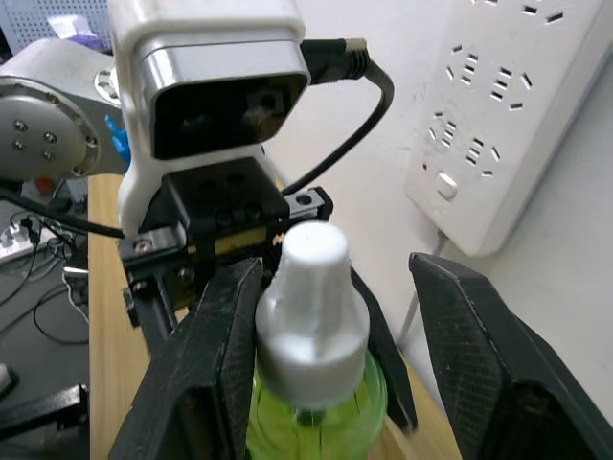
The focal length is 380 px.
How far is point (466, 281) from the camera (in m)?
0.076
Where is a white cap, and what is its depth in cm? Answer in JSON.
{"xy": [308, 307], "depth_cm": 8.3}
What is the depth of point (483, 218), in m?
0.213
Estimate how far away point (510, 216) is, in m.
0.210
